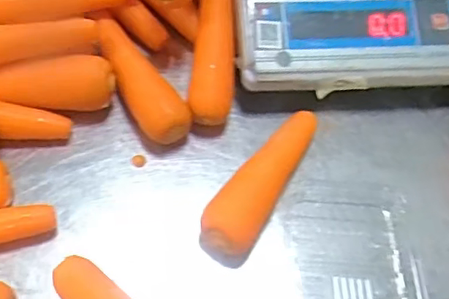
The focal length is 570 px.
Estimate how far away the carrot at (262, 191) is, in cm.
51.5
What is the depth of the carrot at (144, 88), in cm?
57.4
